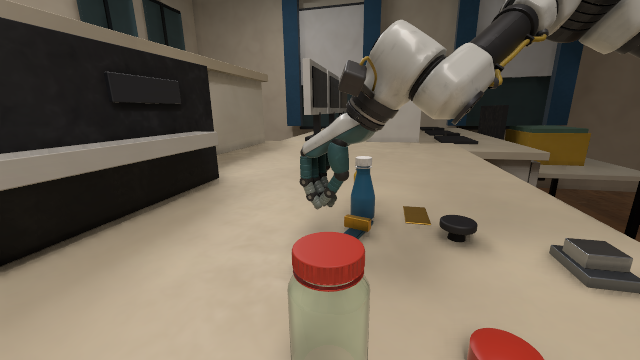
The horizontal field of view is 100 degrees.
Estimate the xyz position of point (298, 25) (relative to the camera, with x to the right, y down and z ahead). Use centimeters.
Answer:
(-33.1, -238.0, 418.8)

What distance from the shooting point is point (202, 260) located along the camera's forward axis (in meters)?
0.43

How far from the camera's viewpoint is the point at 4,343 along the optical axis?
0.28 meters

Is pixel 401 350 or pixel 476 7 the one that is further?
pixel 476 7

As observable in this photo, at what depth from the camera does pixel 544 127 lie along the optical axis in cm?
267.2

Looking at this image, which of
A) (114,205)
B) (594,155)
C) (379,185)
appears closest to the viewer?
(114,205)

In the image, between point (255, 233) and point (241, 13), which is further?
point (241, 13)

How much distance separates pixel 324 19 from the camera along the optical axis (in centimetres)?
412.8

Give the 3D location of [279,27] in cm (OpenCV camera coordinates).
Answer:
(-66.8, -251.7, 448.6)

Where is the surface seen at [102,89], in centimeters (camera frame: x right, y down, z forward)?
(-44.6, -18.5, 55.7)

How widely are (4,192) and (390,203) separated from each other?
71.2 cm

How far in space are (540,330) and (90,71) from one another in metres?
0.81

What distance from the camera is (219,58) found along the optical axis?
486.2 centimetres

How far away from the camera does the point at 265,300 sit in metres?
0.34

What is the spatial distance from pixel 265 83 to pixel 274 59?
1.398 feet

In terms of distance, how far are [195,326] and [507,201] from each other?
2.364 feet

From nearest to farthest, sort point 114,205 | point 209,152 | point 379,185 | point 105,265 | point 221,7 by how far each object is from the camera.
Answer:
point 105,265 < point 114,205 < point 379,185 < point 209,152 < point 221,7

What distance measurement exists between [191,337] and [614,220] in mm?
4242

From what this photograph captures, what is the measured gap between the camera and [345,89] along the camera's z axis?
0.27m

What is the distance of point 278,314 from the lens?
0.31 meters

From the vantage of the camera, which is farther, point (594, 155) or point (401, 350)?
point (594, 155)

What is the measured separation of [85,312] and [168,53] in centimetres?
104.4

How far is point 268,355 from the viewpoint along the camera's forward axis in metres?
0.26
